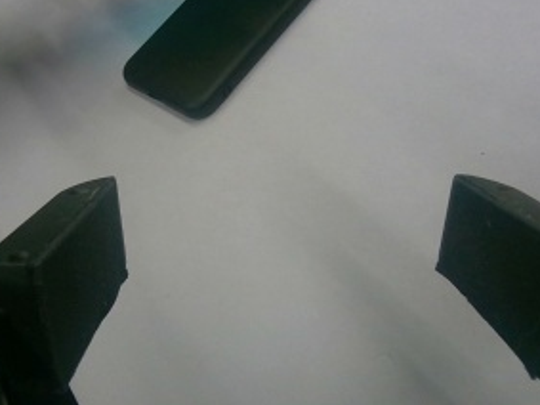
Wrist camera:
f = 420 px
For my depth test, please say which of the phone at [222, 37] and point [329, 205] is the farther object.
The phone at [222, 37]
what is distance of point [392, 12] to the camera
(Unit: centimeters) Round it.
Approx. 22 centimeters
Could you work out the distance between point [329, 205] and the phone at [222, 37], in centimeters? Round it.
Approx. 12 centimeters
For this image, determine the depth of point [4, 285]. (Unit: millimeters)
Approx. 63 millimeters
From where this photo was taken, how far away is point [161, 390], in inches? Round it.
Approx. 6 inches
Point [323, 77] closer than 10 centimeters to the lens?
No
